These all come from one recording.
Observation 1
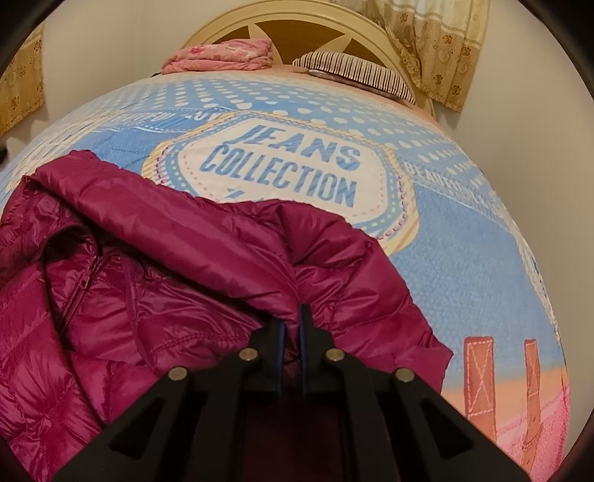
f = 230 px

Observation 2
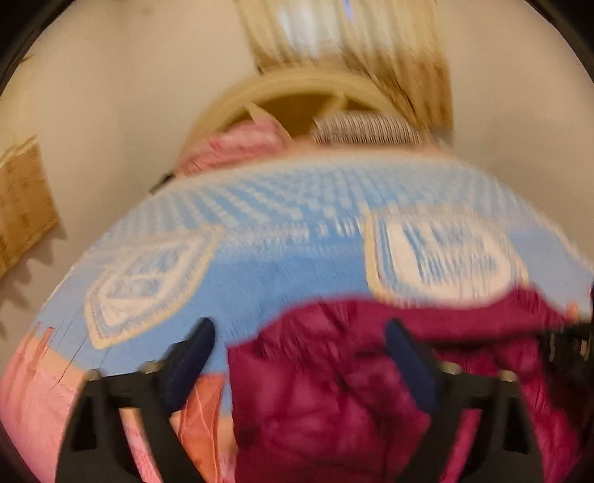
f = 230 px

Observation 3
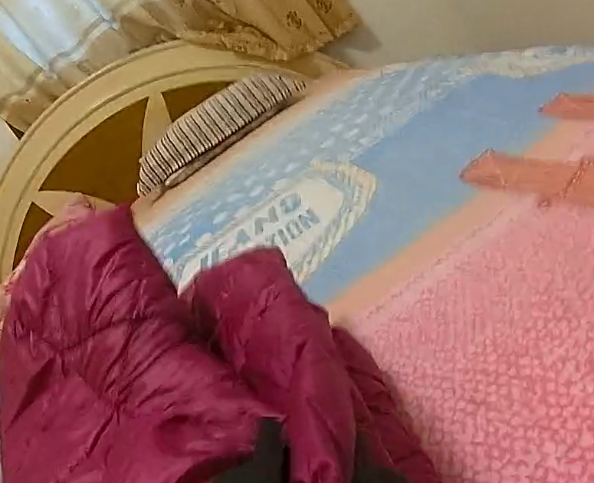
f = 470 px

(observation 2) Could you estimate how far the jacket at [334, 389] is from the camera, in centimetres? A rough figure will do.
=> 16 cm.
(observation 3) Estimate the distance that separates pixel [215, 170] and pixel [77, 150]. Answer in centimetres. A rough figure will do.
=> 77 cm.
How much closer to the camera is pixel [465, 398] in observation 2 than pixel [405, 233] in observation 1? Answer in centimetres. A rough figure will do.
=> 16 cm.
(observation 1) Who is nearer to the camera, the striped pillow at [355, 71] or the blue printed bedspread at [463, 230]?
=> The blue printed bedspread.
